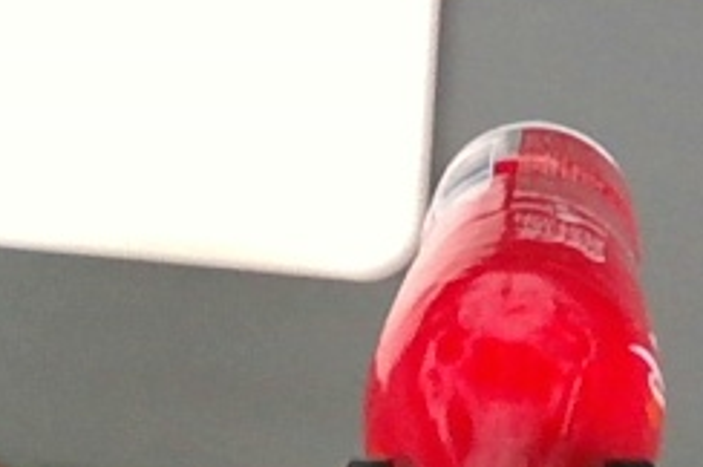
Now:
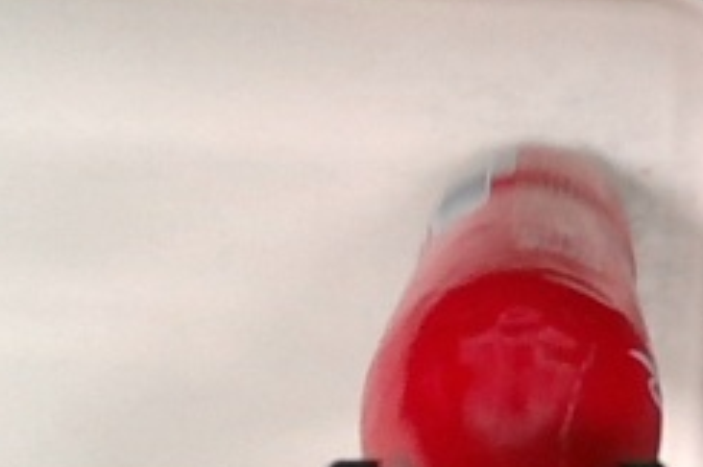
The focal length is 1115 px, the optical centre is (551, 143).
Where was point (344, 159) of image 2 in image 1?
out of view
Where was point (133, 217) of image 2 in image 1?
out of view
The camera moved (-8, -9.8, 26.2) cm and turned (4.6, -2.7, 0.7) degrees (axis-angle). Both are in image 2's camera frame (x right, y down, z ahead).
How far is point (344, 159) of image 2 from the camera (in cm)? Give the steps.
Same point in image 1: out of view, so can't triangulate
Depth ≈ 29.7 cm
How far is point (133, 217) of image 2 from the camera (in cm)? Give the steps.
Same point in image 1: out of view, so can't triangulate
Depth ≈ 30.2 cm
